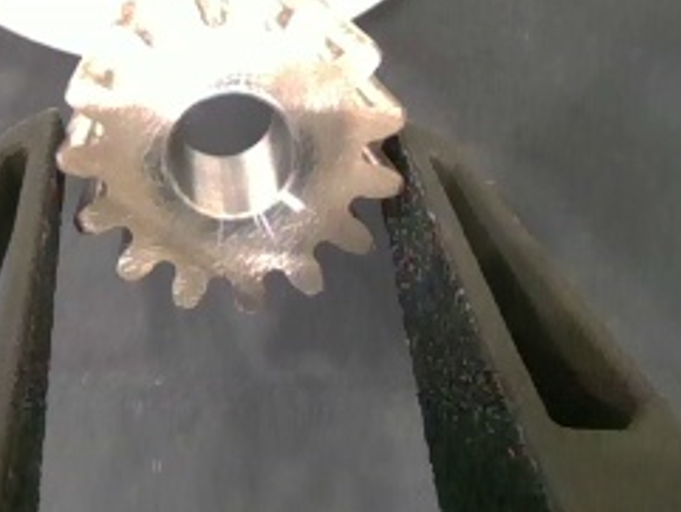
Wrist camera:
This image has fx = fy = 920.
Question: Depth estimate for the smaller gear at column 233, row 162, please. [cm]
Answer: 11.6 centimeters

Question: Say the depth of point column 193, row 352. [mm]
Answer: 198 millimeters

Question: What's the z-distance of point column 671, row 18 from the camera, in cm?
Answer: 21.1 centimeters

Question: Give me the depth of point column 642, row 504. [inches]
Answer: 3.1 inches

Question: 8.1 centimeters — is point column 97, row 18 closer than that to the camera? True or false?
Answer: false

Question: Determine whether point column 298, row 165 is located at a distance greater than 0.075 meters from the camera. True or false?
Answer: true

